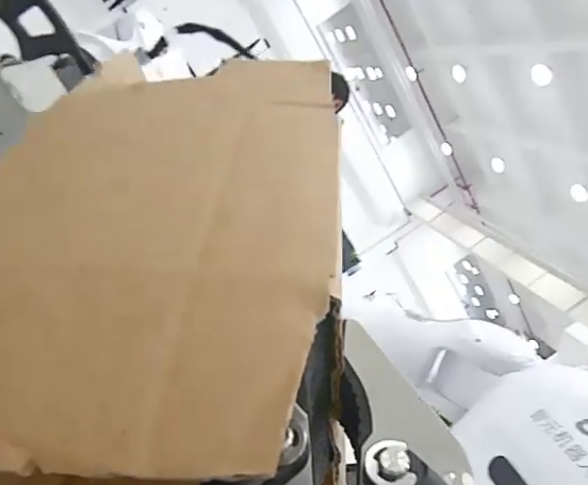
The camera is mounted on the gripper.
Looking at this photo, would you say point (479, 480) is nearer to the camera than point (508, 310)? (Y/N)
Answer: Y
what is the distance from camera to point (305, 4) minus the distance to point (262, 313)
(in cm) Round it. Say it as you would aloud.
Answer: seven hundred seventy-one centimetres
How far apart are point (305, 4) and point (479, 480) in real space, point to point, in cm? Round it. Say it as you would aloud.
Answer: eight hundred nineteen centimetres
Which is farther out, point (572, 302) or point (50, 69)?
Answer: point (572, 302)
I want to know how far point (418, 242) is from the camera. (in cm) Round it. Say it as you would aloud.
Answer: seven hundred fifty-one centimetres
